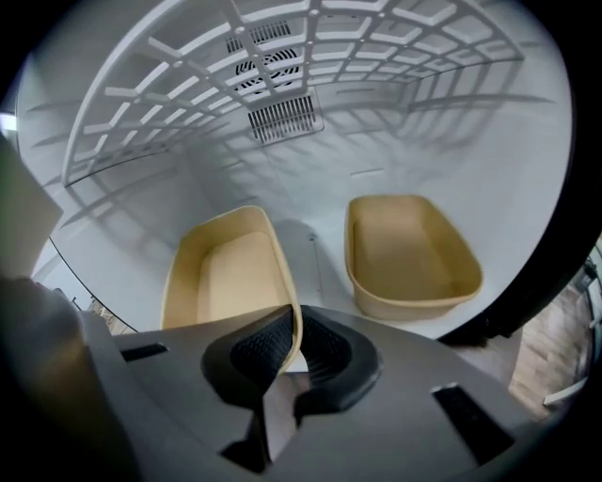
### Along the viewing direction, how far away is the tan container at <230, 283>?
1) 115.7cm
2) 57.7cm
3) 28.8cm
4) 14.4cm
4) 14.4cm

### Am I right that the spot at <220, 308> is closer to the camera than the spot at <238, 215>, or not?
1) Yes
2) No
1) Yes

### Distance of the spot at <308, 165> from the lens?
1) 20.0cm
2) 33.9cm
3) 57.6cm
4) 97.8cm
1) 20.0cm

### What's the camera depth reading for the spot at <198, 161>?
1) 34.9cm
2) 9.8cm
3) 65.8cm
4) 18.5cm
4) 18.5cm

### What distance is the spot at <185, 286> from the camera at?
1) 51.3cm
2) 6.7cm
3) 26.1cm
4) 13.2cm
4) 13.2cm

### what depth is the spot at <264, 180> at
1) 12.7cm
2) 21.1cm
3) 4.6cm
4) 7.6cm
2) 21.1cm

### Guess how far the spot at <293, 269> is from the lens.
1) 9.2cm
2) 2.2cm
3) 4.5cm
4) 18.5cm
4) 18.5cm

